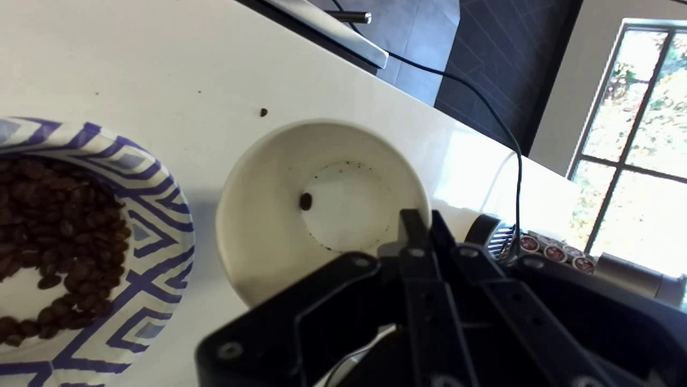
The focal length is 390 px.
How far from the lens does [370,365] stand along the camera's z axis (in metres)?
0.084

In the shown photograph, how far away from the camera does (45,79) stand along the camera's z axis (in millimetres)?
181

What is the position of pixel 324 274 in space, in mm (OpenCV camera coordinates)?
(-6, 23, 114)

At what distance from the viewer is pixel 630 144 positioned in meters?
3.221

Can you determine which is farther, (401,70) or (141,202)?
(401,70)

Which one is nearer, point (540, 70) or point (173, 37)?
point (173, 37)

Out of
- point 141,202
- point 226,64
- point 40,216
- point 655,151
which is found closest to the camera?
point 40,216

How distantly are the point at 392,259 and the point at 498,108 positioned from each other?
3040 mm

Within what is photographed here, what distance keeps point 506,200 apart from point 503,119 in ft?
7.928

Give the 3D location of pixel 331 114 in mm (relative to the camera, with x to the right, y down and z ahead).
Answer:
(-13, -69, 338)

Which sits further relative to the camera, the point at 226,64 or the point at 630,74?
the point at 630,74

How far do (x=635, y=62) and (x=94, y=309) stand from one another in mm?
3999

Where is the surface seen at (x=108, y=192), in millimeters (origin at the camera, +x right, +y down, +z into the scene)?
(-123, -1, 204)

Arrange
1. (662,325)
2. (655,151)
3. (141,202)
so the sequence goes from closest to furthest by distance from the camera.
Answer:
(662,325), (141,202), (655,151)

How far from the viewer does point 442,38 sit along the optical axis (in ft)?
6.722

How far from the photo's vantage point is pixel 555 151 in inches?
133.92

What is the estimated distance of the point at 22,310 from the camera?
20.1 centimetres

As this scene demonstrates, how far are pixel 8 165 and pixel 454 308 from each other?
0.619 ft

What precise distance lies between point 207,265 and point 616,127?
12.599 feet

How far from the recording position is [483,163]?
667 millimetres

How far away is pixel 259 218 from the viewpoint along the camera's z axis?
193mm

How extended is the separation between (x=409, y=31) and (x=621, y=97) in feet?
7.973

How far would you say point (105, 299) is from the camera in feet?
0.739
